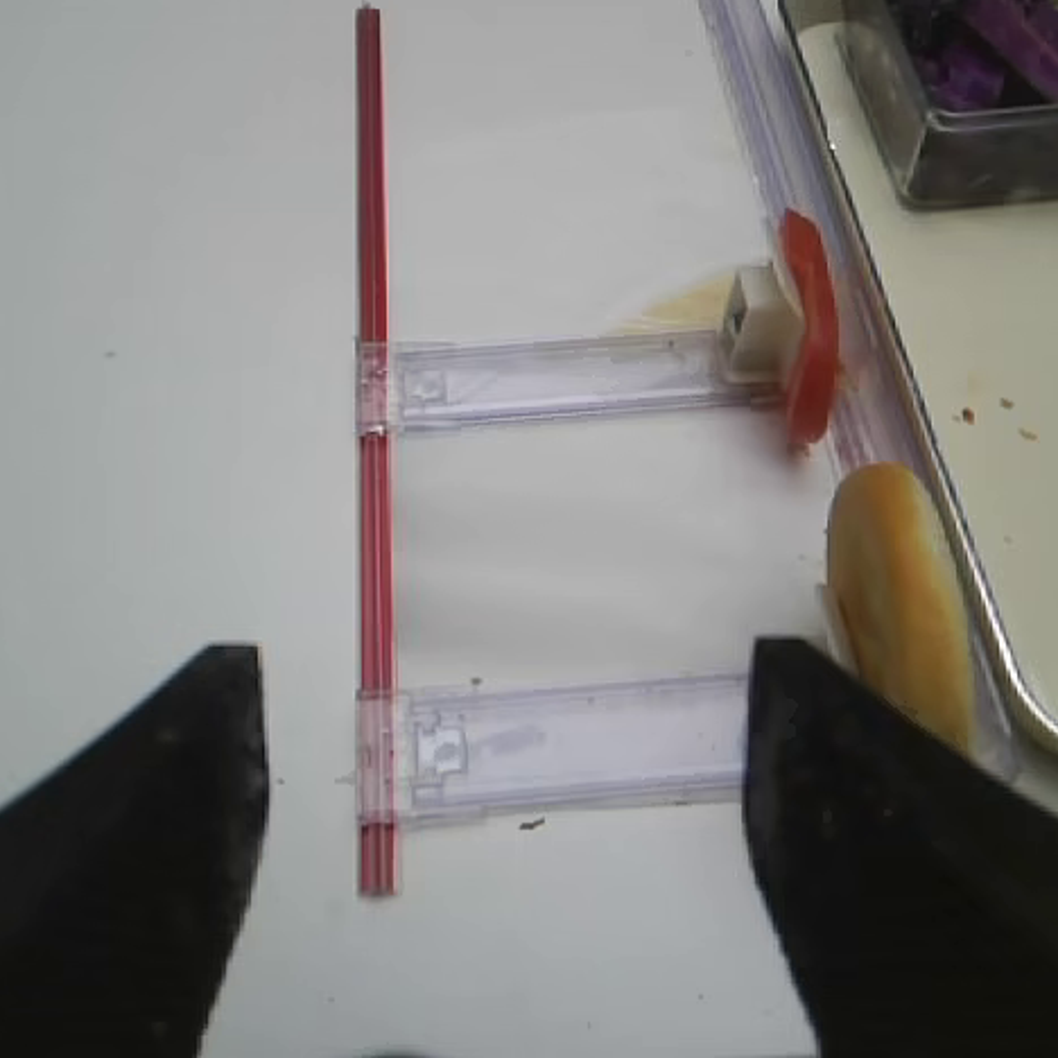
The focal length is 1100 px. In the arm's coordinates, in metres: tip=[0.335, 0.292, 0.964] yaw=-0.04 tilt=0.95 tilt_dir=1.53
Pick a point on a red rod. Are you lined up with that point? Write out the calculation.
Red rod: at (371, 423)
Where the gripper would land, going straight down: (503, 983)
Gap right in the picture: about -0.039 m
Gap up in the picture: about 0.160 m
Picture right, in the arm's axes = (cos(yaw), sin(yaw)) = (cos(-0.04), sin(-0.04)) = (0.999, -0.040)
Picture up, in the arm's axes = (-sin(yaw), cos(yaw)) = (0.040, 0.999)
Move = gap right * picture right + gap up * picture up = -0.039 * (0.999, -0.040) + 0.160 * (0.040, 0.999) = (-0.033, 0.161) m
New position = tip + move = (0.335, 0.292) + (-0.033, 0.161) = (0.302, 0.453) m
Length of the move = sqrt((-0.033)^2 + 0.161^2) = 0.164 m
Lined up (within 0.02 m)? 0.164 >= 0.02, so no
